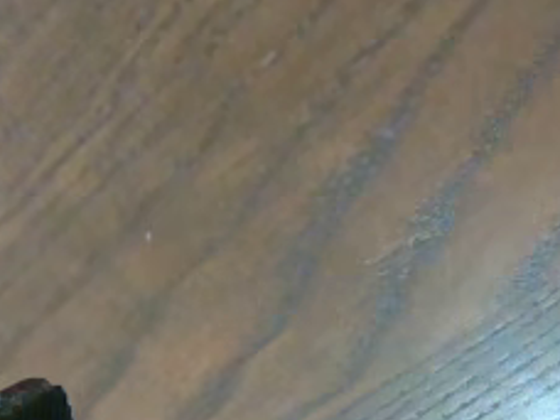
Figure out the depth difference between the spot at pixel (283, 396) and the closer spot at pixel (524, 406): Roughly 2.7 centimetres
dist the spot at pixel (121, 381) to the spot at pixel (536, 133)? Roughly 12.7 centimetres
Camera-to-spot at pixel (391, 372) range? Roughly 18.7 centimetres
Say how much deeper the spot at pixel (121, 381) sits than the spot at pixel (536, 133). Roughly 6.3 centimetres
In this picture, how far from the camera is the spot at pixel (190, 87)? Roughly 19.2 centimetres
